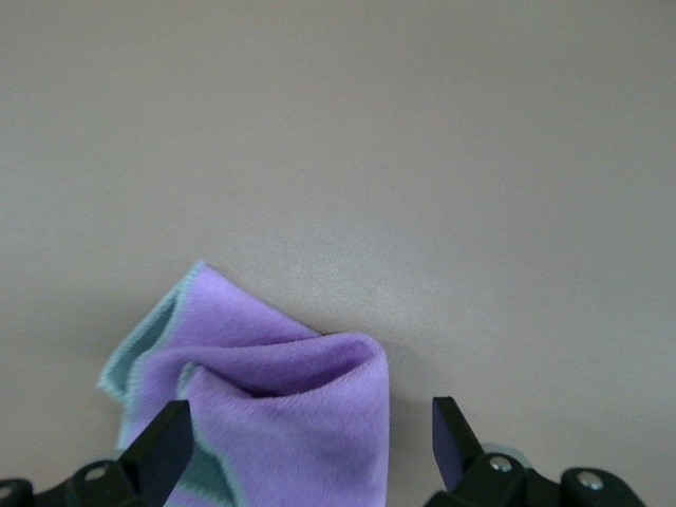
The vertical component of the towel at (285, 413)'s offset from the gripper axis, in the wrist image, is 2.2 centimeters down.
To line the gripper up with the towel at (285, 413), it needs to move 1.6 centimeters left.
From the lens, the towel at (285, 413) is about 20.1 centimeters away.
